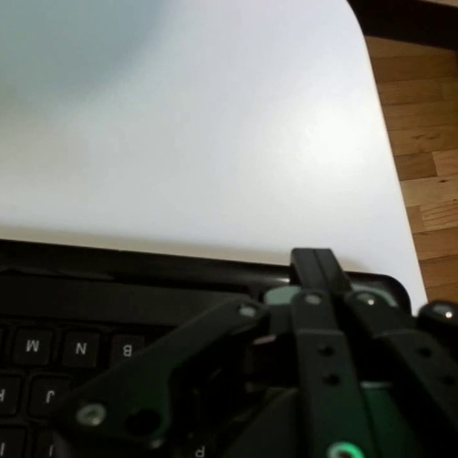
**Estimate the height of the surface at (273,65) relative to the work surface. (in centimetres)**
Approx. 0.0 cm

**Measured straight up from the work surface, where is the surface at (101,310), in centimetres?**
Approx. 1.7 cm

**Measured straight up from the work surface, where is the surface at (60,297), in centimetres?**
Approx. 1.7 cm

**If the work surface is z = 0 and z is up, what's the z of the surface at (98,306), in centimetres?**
Approx. 1.7 cm

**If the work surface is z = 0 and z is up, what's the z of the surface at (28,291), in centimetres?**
Approx. 1.7 cm

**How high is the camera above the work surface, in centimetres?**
Approx. 22.6 cm

